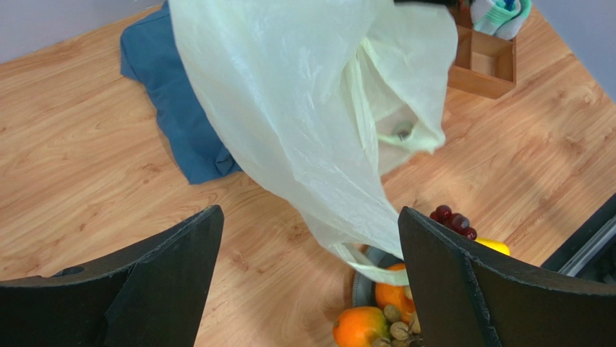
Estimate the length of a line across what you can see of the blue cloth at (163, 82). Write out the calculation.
Physical size ≈ 24.7 cm
Opposite edges: (136, 21), (207, 181)
Size in the image = √((207 - 136)² + (181 - 21)²) = 175 px
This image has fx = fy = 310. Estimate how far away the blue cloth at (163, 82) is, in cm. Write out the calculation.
Depth = focal length · physical size / size in the image = 310 · 24.7 / 175 = 43.8 cm
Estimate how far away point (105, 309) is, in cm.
6.6
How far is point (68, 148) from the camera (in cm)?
42.7
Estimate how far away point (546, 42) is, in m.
0.641
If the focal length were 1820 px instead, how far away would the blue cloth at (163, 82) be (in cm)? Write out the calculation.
Depth = focal length · physical size / size in the image = 1820 · 24.7 / 175 = 256.9 cm
